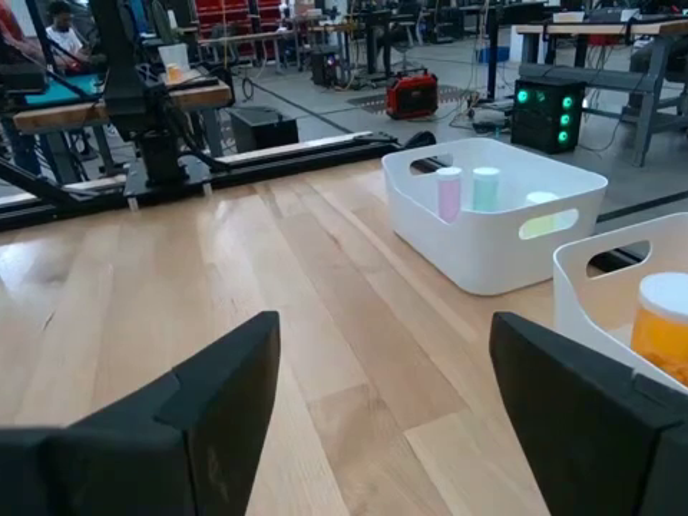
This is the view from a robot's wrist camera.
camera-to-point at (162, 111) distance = 0.639 meters.
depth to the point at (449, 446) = 0.269 meters.
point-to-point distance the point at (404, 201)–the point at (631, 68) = 2.974 meters.
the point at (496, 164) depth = 0.521 meters.
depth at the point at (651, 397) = 0.065 meters.
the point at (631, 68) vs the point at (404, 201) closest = The point at (404, 201).
